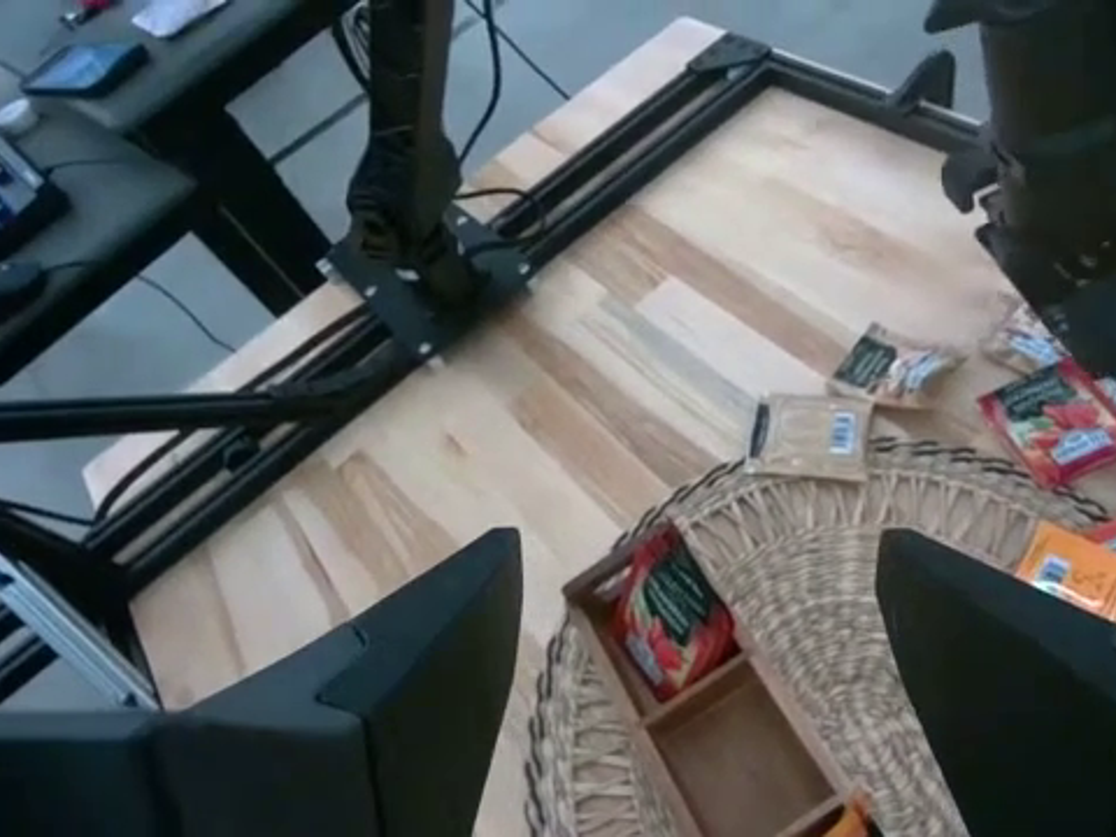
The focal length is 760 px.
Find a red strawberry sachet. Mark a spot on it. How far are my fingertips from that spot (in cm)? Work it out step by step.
Where the fingertips would meet: pixel (702, 551), depth ≈ 10.9 cm
Red strawberry sachet: pixel (1068, 433), depth ≈ 44.7 cm
Ahead = object depth - fingertip depth = 44.7 - 10.9 = 33.8 cm
Right of the fingertips ≈ 25.1 cm
Down from the fingertips ≈ -1.2 cm
Straight-line distance = sqrt(ahead^2 + right^2 + down^2) = sqrt(33.8^2 + 25.1^2 + (-1.2)^2) = 42.1 cm
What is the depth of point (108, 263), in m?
0.805
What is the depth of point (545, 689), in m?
0.457
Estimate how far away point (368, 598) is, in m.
0.533
